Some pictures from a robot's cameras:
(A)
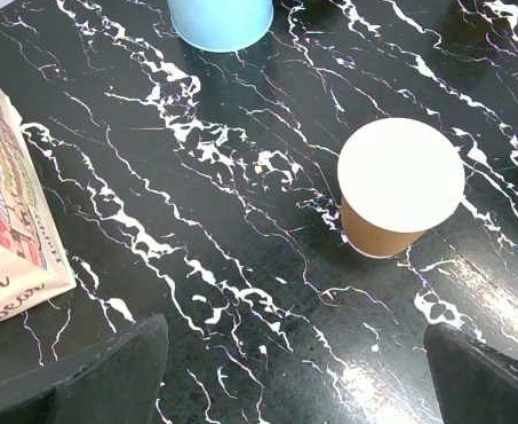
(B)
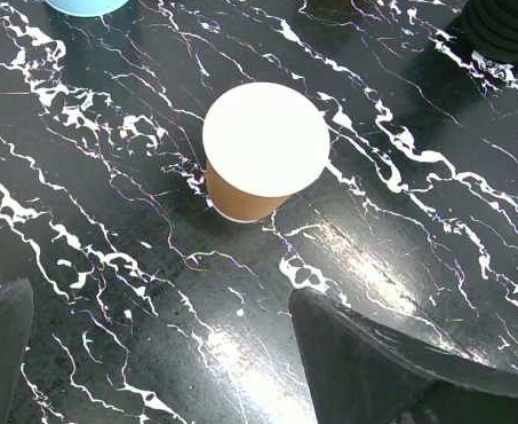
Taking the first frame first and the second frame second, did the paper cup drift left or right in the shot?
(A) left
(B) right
(A) left

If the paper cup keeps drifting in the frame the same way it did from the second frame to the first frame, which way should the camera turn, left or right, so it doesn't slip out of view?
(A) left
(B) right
(B) right

